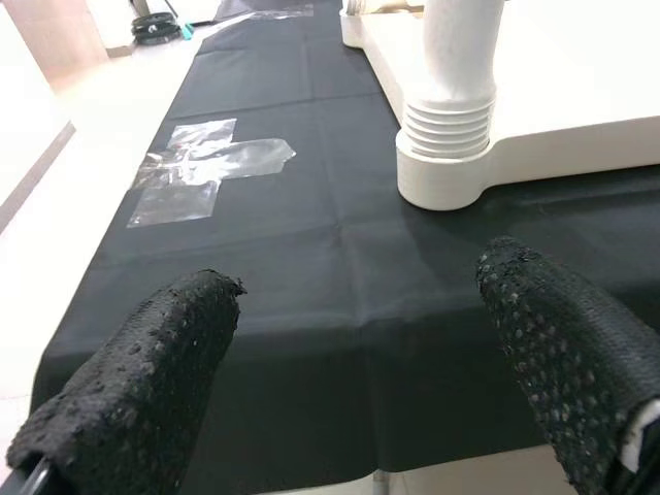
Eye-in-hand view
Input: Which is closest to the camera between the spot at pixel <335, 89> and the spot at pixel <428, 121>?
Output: the spot at pixel <428, 121>
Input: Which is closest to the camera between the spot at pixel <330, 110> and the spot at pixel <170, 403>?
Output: the spot at pixel <170, 403>
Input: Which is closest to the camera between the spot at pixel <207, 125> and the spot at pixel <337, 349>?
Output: the spot at pixel <337, 349>
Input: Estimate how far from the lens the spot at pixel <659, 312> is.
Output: about 7.7 inches
